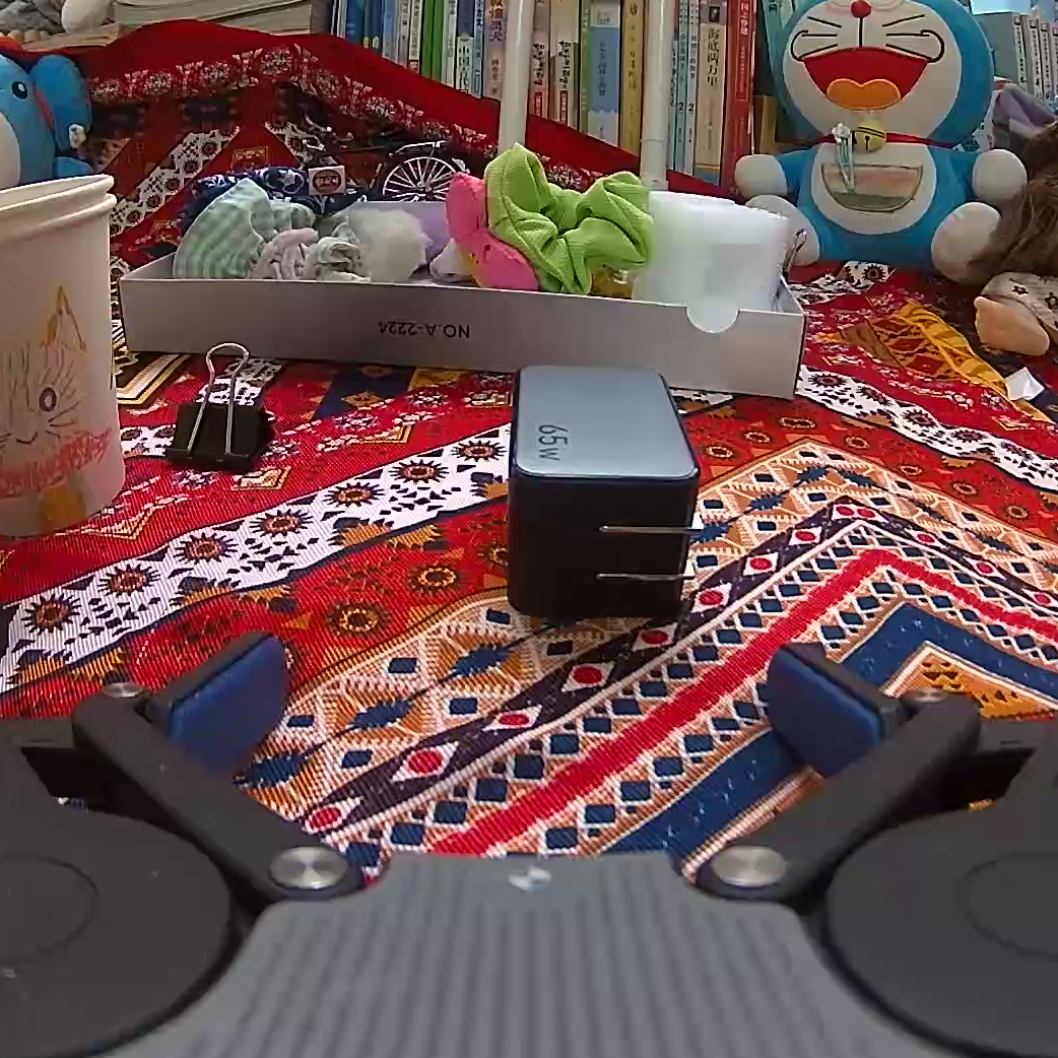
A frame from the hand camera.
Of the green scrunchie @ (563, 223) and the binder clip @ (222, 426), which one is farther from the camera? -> the green scrunchie
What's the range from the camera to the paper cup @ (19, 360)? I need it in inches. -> 6.5 inches from the camera.
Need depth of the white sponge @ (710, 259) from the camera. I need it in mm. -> About 299 millimeters.
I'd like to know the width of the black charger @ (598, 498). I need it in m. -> 0.041 meters, roughly.
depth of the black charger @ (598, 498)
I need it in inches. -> Estimated at 6.3 inches.
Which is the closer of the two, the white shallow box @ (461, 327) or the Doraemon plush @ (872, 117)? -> The white shallow box is in front.
